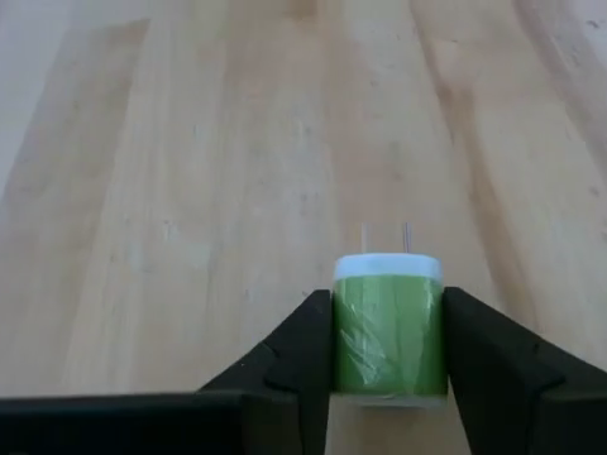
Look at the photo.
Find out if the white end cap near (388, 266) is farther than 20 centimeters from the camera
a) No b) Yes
a
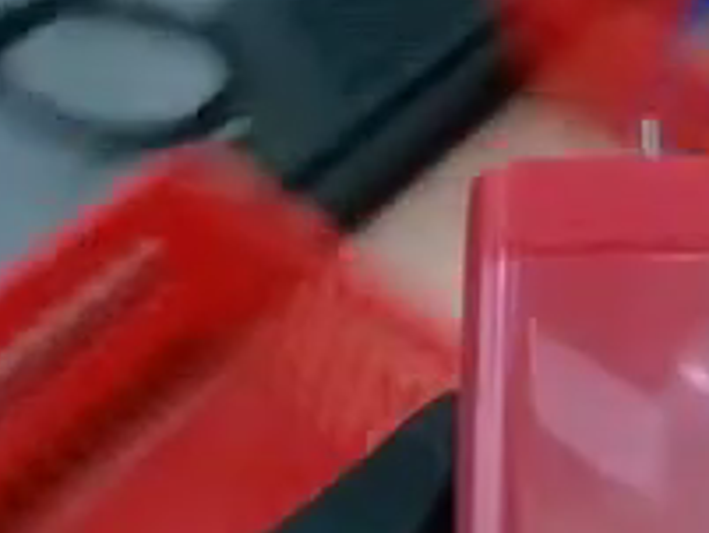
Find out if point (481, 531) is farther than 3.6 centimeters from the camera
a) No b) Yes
b
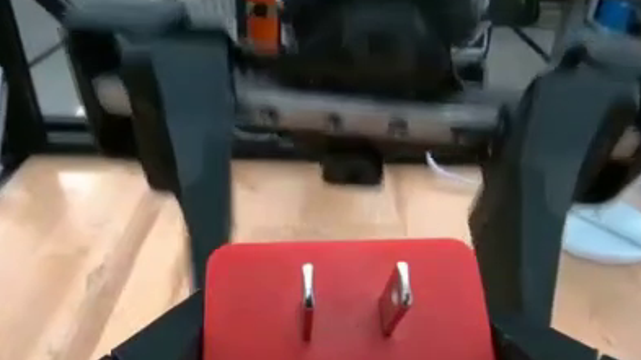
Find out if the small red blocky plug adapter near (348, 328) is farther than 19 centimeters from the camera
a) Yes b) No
b
